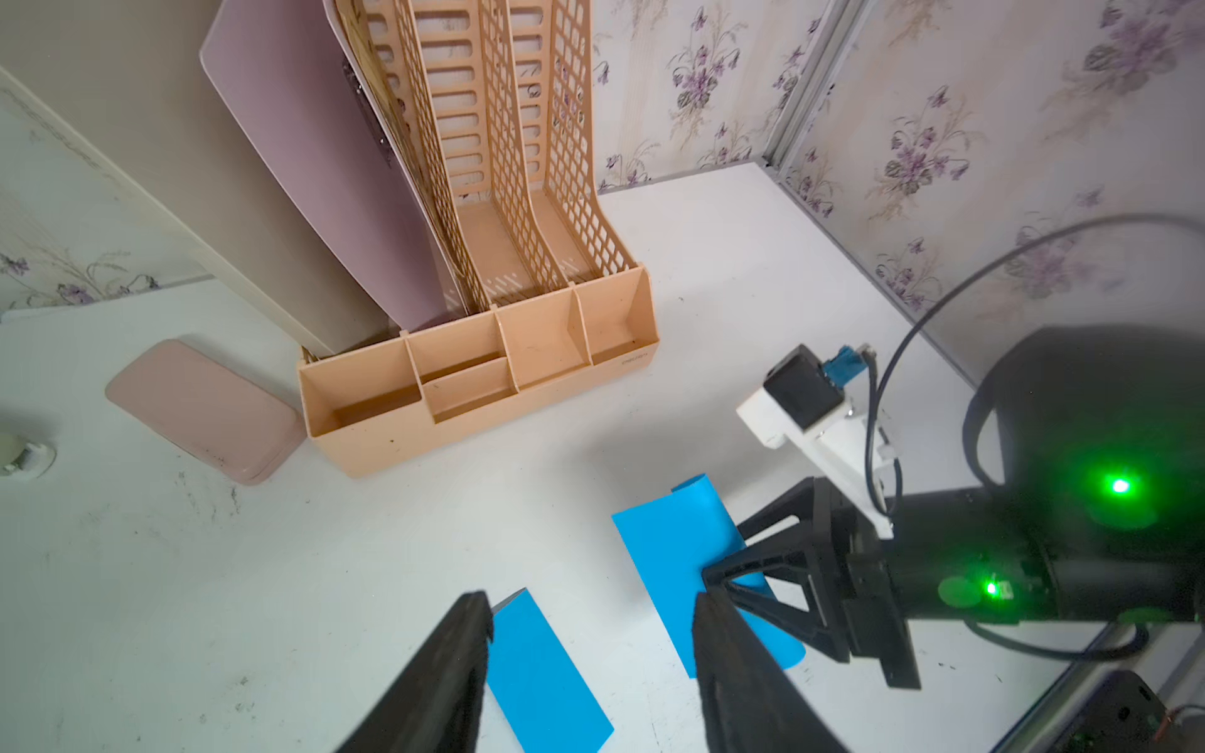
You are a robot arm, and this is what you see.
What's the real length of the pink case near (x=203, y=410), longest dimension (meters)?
0.169 m
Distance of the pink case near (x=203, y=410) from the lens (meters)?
0.372 m
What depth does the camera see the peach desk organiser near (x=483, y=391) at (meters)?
0.410 m
